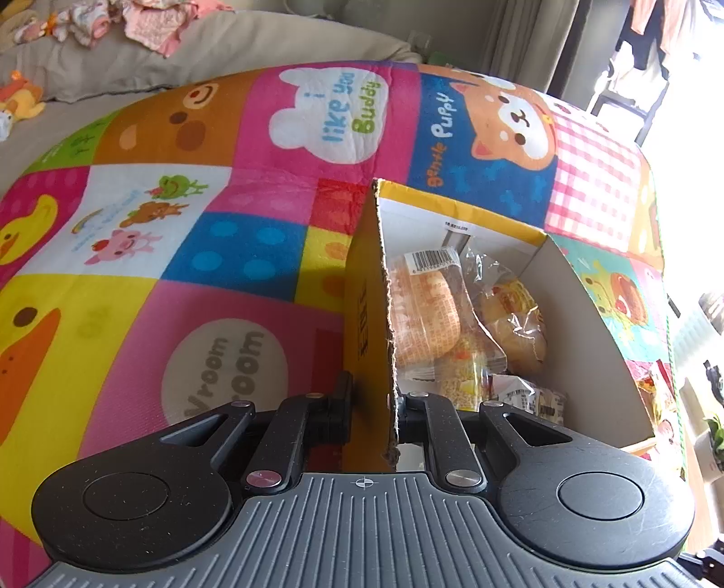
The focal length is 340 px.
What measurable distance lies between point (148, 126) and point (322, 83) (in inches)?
8.50

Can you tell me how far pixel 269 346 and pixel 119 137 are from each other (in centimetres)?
35.0

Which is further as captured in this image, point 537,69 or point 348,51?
point 348,51

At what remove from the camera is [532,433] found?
0.251ft

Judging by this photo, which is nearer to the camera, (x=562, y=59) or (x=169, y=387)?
(x=169, y=387)

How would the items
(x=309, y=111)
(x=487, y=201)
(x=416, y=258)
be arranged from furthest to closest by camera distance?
(x=487, y=201)
(x=309, y=111)
(x=416, y=258)

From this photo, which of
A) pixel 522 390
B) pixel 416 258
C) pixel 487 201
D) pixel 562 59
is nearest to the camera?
pixel 522 390

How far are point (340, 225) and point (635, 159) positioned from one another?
0.514 meters

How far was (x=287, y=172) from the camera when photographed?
352 mm

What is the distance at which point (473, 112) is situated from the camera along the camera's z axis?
14.16 inches

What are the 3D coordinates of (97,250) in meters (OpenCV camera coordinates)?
(-0.228, -0.042, 0.217)

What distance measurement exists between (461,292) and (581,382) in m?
0.101

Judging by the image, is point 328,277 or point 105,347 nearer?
point 105,347

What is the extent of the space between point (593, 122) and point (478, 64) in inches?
22.65

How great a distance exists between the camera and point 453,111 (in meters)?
0.356

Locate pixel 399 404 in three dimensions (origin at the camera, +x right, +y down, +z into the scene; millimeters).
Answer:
(9, 31, 98)

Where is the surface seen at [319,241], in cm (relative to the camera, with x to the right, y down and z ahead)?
(-4.1, -4.9, 28.0)

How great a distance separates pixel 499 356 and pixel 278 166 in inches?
11.81

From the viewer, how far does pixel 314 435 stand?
0.294 ft

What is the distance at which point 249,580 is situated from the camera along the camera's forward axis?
0.112 ft

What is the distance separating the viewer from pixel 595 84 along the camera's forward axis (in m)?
0.698

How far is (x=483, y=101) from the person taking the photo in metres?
0.365

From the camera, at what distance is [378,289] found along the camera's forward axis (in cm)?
14.5
